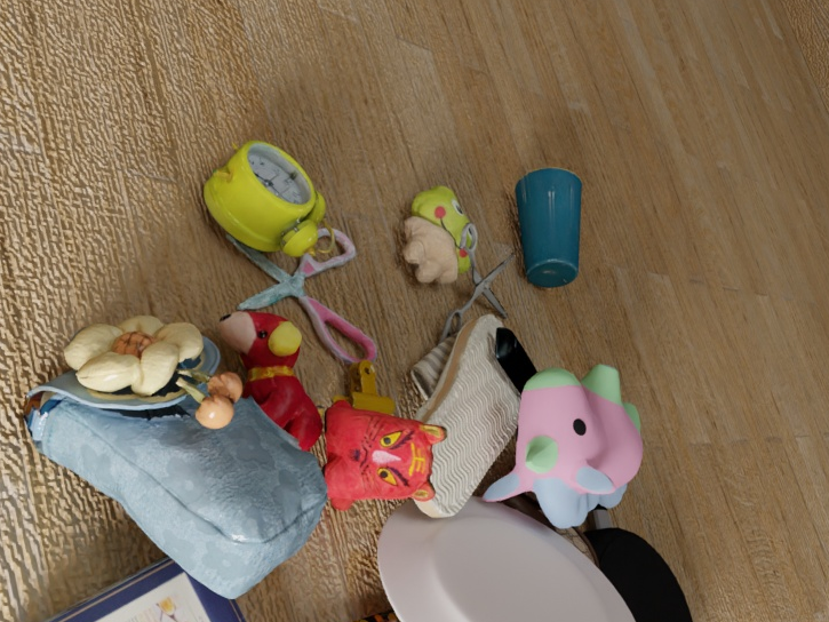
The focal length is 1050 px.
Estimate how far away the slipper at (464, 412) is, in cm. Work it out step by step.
Opposite edges: (497, 338), (415, 501)
Actual size parallel to the image plane: about 16.6 cm
Size in pixels = sqrt((497 - 415)^2 + (501 - 338)^2) = 182 px
Depth = focal length * actual size / size in pixels = 1050 * 16.6 / 182 = 95.8 cm
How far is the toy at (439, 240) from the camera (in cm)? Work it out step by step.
Opposite edges: (439, 185), (439, 283)
Actual size parallel to the image plane: about 9.8 cm
Size in pixels = 283 - 185 = 98 px
Depth = focal length * actual size / size in pixels = 1050 * 9.8 / 98 = 105.0 cm
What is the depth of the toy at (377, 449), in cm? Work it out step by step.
Opposite edges: (323, 436), (446, 436)
Actual size parallel to the image plane: about 9.6 cm
Size in pixels = 446 - 323 = 123 px
Depth = focal length * actual size / size in pixels = 1050 * 9.6 / 123 = 82.0 cm
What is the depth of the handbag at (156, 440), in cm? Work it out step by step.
Opposite edges: (66, 346), (307, 541)
Actual size parallel to the image plane: about 19.3 cm
Size in pixels = sqrt((307 - 66)^2 + (541 - 346)^2) = 310 px
Depth = focal length * actual size / size in pixels = 1050 * 19.3 / 310 = 65.4 cm
